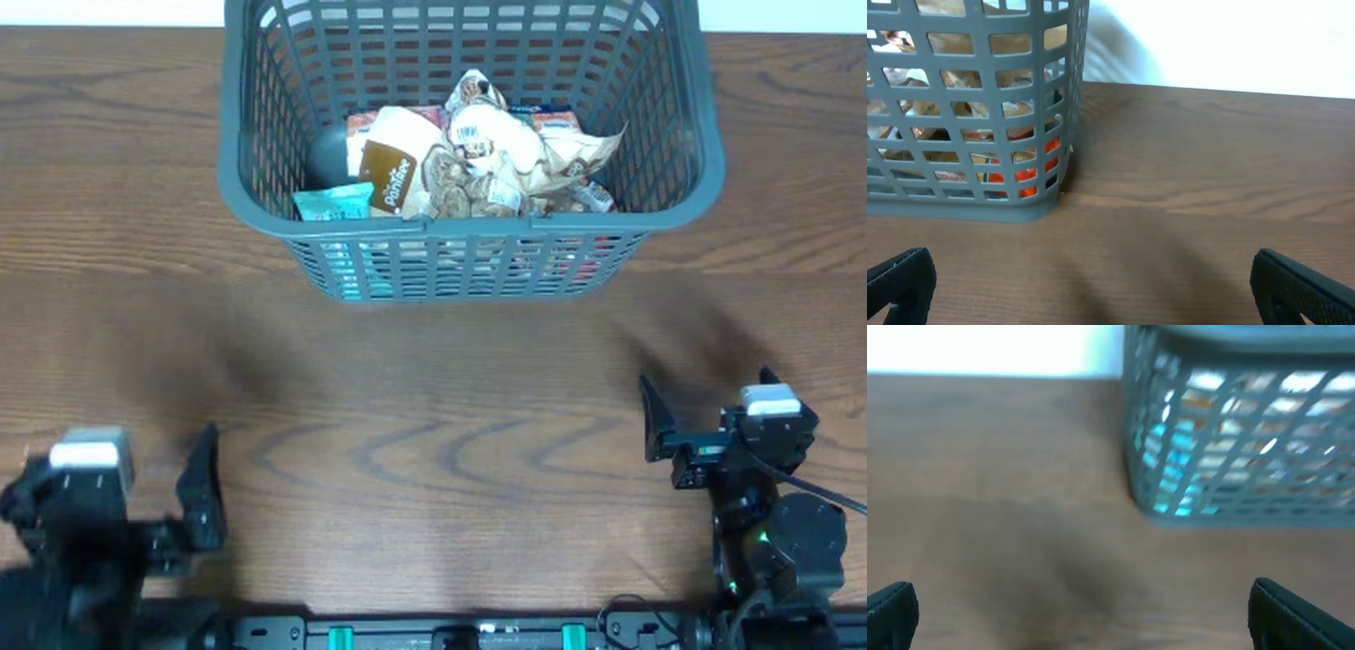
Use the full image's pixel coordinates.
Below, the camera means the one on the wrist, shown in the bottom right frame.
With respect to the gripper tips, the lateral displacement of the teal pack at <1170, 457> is 10.4 cm to the right.
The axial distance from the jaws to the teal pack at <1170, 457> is 23.6 cm.
